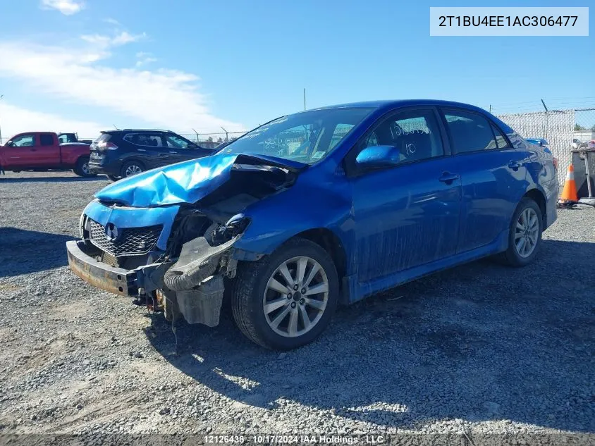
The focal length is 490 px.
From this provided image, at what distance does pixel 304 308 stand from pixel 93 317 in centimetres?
189

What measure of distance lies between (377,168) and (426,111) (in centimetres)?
105

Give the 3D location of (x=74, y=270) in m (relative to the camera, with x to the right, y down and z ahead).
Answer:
(-1.74, 0.37, 3.80)

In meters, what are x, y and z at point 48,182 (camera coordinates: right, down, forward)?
(-8.93, -1.47, 17.43)

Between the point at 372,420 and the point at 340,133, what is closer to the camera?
the point at 372,420

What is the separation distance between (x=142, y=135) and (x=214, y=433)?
13.8 metres

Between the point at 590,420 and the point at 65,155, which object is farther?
the point at 65,155

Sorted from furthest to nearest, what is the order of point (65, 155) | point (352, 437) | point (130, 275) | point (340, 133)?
point (65, 155), point (340, 133), point (130, 275), point (352, 437)

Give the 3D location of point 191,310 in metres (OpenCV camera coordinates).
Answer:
(-0.67, 0.55, 3.07)

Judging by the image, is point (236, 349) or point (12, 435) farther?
point (236, 349)

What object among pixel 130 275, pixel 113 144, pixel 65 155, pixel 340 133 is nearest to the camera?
pixel 130 275

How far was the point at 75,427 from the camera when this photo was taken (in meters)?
2.64

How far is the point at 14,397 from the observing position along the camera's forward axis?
2944 mm

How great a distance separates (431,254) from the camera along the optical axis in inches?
166

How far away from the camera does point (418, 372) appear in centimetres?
311

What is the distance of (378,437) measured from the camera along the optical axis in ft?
8.15

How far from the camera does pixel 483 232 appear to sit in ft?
15.6

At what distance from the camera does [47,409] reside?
281 centimetres

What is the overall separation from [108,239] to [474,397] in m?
2.69

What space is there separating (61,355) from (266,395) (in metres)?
1.59

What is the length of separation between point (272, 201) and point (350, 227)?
0.66 m

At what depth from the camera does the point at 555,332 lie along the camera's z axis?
3.68m

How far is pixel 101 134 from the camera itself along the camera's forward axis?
1511 cm
